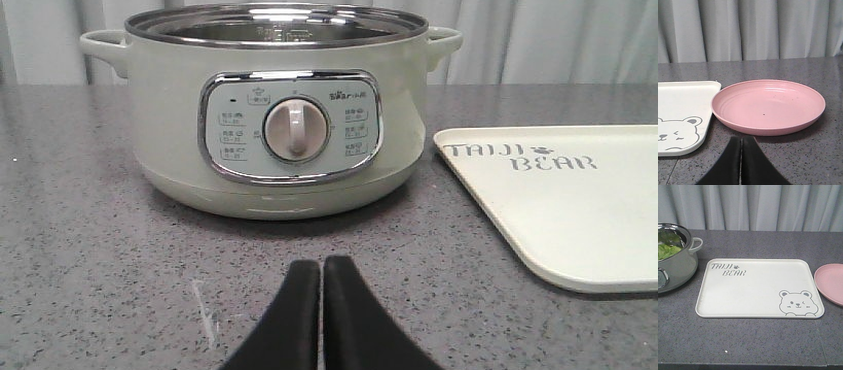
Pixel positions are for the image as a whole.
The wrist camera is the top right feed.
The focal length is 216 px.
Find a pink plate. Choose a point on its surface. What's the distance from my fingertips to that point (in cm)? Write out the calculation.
Where the fingertips would meet: pixel (741, 152), depth ≈ 12.0 cm
Pink plate: pixel (769, 105), depth ≈ 41.0 cm
Forward = object depth - fingertip depth = 41.0 - 12.0 = 29.0 cm
Right of the fingertips ≈ 5.2 cm
Down from the fingertips ≈ -1.8 cm
Total distance = sqrt(forward^2 + right^2 + down^2) = sqrt(29.0^2 + 5.2^2 + (-1.8)^2) = 29.5 cm
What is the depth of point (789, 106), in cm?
39.9
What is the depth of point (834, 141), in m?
0.310
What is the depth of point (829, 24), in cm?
70.9
